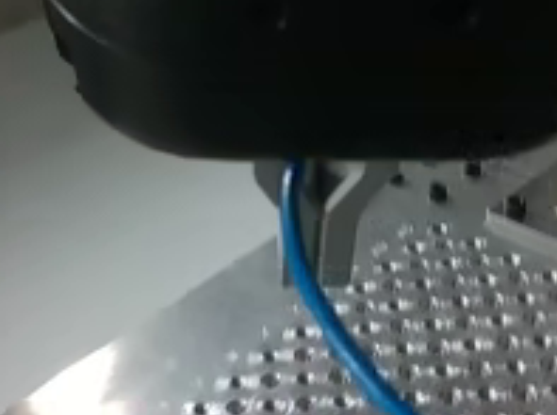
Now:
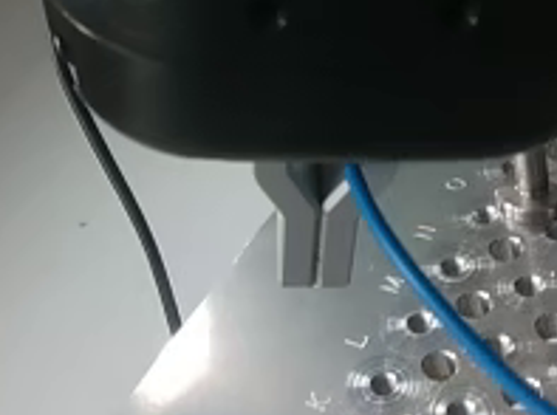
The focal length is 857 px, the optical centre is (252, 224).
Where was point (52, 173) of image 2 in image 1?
out of view
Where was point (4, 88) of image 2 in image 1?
out of view
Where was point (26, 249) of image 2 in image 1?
out of view
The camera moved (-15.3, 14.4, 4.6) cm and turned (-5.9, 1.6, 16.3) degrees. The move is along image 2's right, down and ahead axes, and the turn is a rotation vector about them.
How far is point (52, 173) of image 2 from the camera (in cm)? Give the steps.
Same point in image 1: out of view, so can't triangulate
Depth ≈ 157.7 cm
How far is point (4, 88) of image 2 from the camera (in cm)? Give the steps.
Same point in image 1: out of view, so can't triangulate
Depth ≈ 187.4 cm
